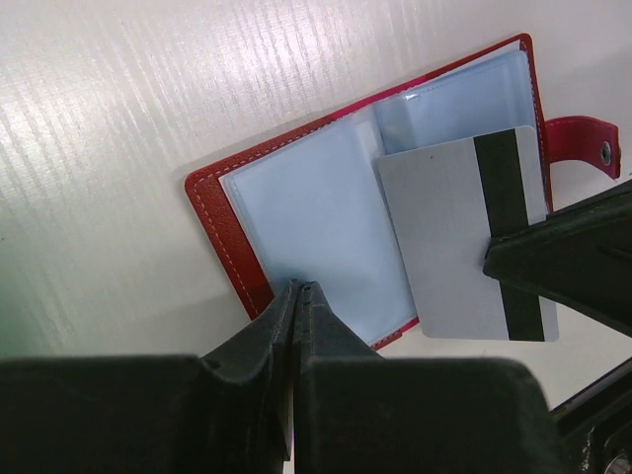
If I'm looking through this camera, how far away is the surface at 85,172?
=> 12.1 cm
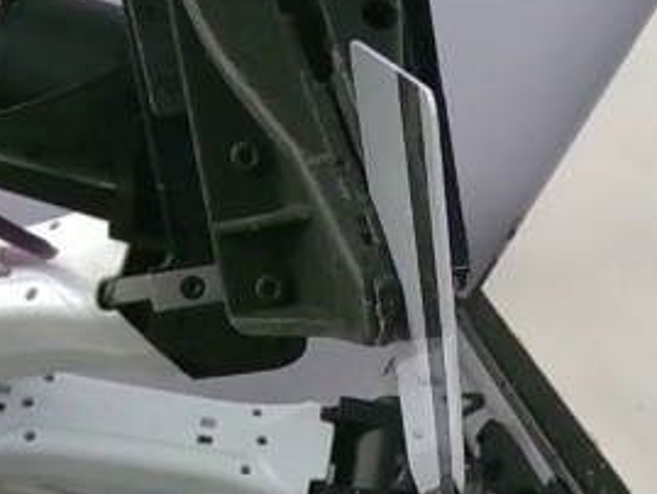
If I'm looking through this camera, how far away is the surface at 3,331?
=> 41.2 cm
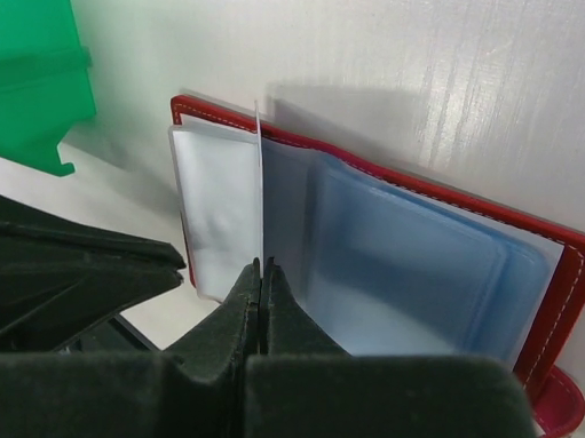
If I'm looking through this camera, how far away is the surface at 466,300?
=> 12.8 cm
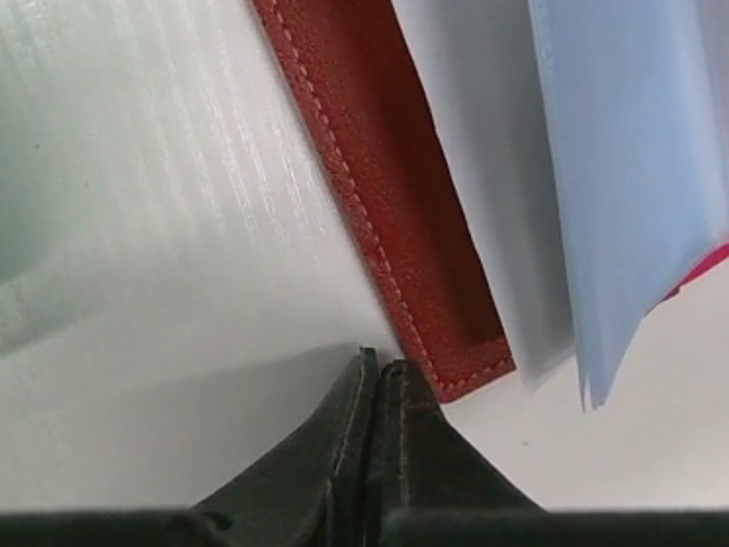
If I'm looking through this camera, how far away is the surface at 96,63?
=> 12.1 cm
